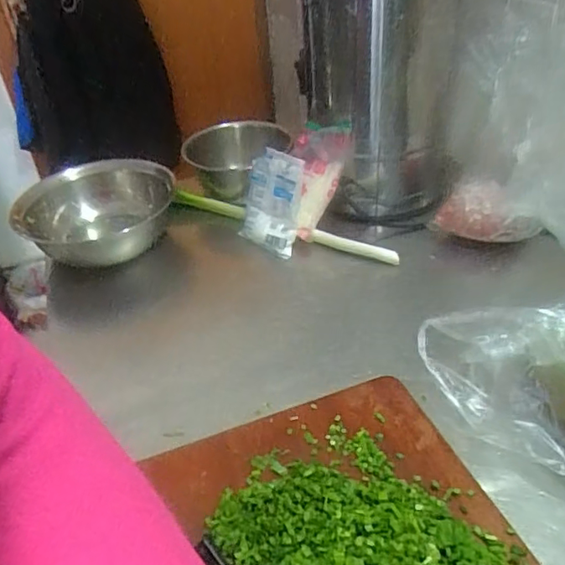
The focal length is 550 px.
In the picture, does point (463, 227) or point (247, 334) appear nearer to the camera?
point (247, 334)

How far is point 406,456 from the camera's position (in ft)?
1.783

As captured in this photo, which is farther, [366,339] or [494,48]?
[494,48]

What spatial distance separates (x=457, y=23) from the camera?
884mm

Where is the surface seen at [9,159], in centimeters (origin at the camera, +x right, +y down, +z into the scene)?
(-96.1, -43.3, 189.1)

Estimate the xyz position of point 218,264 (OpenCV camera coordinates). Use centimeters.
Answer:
(-10.7, -3.0, 91.1)

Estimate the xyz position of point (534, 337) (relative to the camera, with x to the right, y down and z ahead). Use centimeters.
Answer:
(24.1, 5.2, 53.3)

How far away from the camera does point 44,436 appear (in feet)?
0.942

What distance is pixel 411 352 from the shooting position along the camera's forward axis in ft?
2.232

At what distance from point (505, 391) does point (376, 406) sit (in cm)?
13.0

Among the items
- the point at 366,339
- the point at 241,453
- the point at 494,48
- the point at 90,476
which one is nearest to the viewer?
the point at 90,476

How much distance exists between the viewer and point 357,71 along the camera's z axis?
1.062 metres

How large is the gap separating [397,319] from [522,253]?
0.256 meters

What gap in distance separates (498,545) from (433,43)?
0.825 metres

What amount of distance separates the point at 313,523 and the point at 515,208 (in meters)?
0.540

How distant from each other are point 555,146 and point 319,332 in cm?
40.1

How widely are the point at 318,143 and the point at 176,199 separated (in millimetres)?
305

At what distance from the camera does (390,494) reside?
0.488 metres

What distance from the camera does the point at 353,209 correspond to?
92.9 cm

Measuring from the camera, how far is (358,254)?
85.5 centimetres

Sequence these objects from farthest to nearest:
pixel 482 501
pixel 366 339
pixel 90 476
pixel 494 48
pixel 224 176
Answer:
pixel 224 176
pixel 494 48
pixel 366 339
pixel 482 501
pixel 90 476

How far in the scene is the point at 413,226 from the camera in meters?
0.903

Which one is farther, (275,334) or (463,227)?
(463,227)
